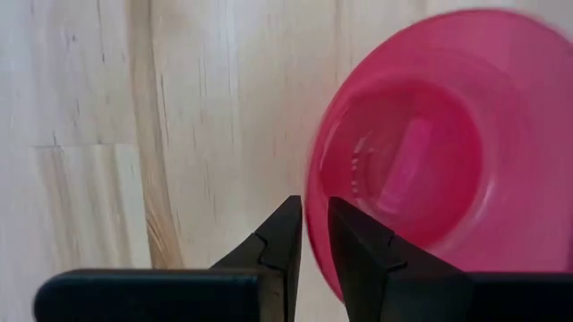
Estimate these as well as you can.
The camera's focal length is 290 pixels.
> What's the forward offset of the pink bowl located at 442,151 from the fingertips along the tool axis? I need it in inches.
roughly 1.6 in
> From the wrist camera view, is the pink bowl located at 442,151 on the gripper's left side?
no
